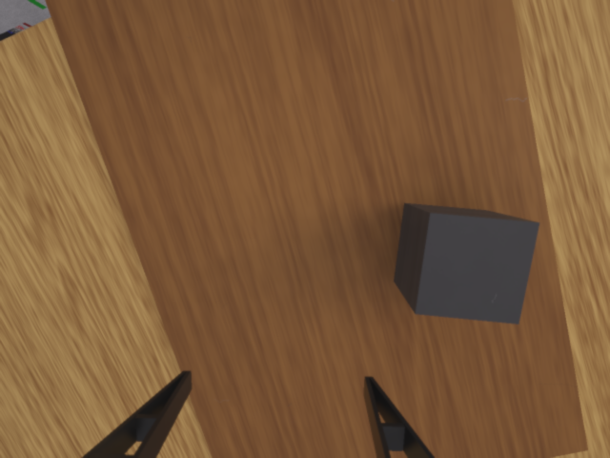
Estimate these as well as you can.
Camera distance of the surface at 331,71 in mm?
Roughly 160 mm.
Depth reading at the block at 464,262 in mm?
Roughly 131 mm.
Say how far the surface at 202,227 is from the block at 464,262. Answer in mm.
Roughly 124 mm.
Which is farther out, the surface at 202,227 or the surface at 62,451?
The surface at 62,451.
Can you see whether the surface at 331,135 or the surface at 480,255 is farther from the camera?
The surface at 331,135.
